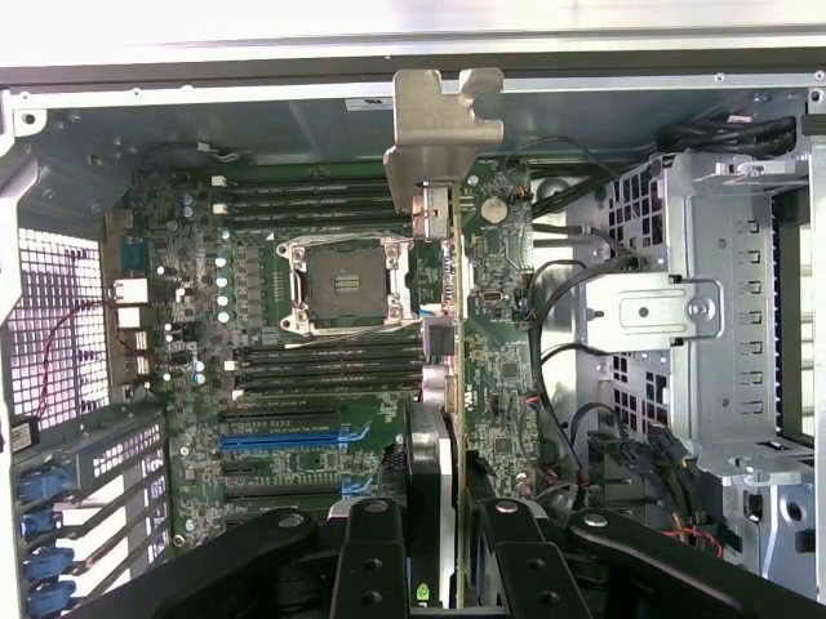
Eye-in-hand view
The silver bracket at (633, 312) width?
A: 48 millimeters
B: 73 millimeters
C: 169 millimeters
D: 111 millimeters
A
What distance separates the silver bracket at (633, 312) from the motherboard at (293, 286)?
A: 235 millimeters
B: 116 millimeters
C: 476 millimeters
A
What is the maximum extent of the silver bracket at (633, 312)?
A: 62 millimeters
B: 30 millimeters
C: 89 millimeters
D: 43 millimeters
C
